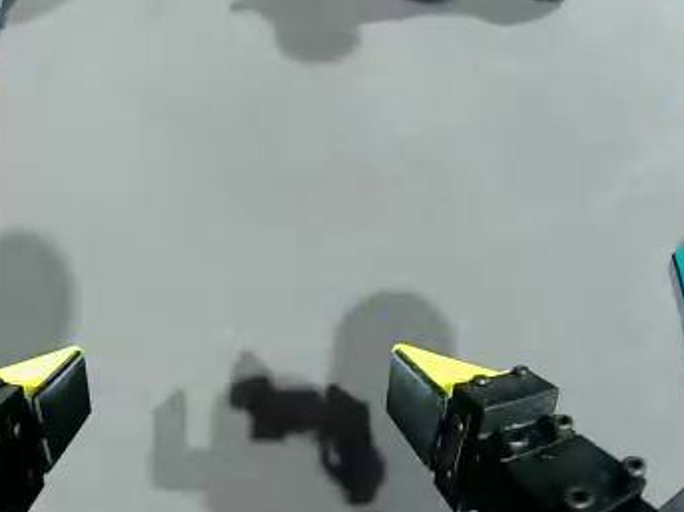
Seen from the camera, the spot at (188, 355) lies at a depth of 24.6 cm.
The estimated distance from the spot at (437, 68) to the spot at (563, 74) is 12.8 cm.
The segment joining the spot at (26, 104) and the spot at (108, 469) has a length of 32.9 cm.
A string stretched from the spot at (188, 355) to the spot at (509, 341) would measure 20.4 cm.
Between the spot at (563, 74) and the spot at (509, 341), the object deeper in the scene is the spot at (563, 74).
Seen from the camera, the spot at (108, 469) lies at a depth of 21.8 cm.
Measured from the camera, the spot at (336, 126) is 29.6 cm away.
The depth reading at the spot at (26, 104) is 29.4 cm.
